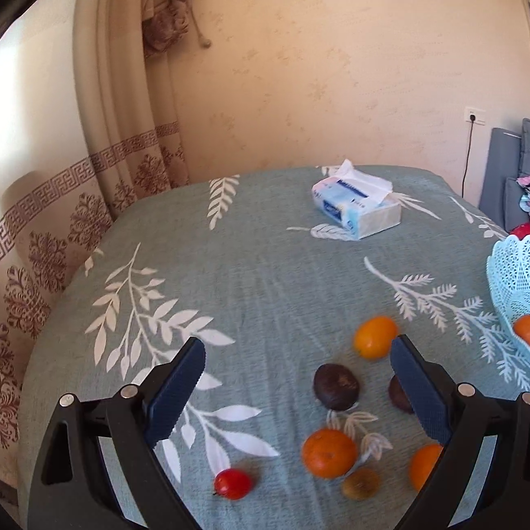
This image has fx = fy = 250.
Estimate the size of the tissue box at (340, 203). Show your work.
Actual size ≈ 14.4 cm
Edge pixels: (312, 191), (392, 227)
Apparent size = √((392 − 312)² + (227 − 191)²) = 88 px
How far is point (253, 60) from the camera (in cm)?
76.0
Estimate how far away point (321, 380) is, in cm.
18.3
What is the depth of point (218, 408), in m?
0.19
